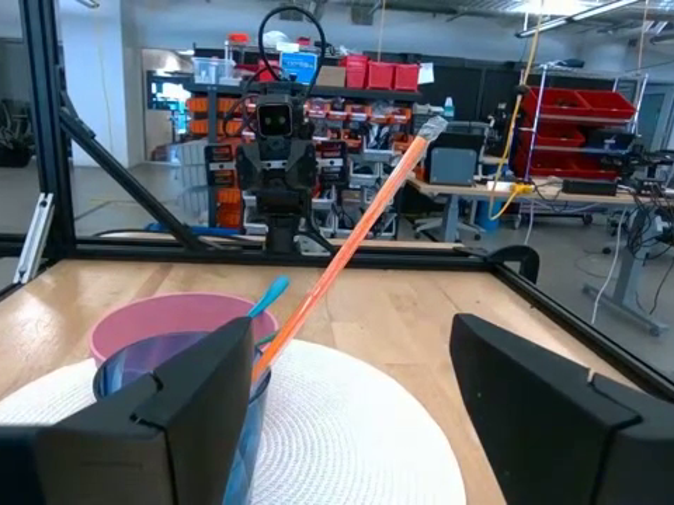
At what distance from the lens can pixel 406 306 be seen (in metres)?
0.64

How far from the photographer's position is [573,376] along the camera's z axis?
74 millimetres

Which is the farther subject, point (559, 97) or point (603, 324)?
point (559, 97)

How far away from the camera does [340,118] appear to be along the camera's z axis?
2.25 m

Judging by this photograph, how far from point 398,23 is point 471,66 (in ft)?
3.07

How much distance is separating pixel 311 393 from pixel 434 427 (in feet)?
0.36

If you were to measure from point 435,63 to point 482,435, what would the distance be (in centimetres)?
522.7

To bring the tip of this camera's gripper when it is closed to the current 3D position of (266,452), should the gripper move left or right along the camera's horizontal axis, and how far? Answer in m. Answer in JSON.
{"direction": "left", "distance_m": 0.057}

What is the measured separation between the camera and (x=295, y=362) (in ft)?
1.52

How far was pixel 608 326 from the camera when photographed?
2.70 meters

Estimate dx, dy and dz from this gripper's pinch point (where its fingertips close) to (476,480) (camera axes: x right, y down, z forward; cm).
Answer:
(9.7, 14.6, 22.4)

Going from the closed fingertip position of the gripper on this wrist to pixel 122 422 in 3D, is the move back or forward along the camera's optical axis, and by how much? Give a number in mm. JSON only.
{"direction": "back", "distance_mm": 53}

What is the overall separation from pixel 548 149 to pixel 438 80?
1.33m

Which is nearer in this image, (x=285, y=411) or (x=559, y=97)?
(x=285, y=411)

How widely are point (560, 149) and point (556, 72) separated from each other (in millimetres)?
1269

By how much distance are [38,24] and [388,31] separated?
496.2 cm

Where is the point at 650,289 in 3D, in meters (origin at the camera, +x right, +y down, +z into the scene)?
(2.118, 0.254, 3.209)

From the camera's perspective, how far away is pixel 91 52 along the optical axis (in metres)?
4.67

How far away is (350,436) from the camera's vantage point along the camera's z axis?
1.189 feet

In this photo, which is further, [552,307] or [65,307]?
[552,307]

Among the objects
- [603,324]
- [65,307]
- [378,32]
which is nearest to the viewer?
[65,307]

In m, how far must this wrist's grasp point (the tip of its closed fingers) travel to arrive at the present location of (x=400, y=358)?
0.40

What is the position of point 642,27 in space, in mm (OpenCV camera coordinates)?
(3133, -2321, 4892)

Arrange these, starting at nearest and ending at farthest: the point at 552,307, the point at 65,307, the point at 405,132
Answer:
the point at 65,307
the point at 552,307
the point at 405,132

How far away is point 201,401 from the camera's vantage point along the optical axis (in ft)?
0.23

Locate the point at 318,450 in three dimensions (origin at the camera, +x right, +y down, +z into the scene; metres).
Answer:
(-0.015, 0.151, 0.343)

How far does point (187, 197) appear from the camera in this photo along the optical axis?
281.3cm
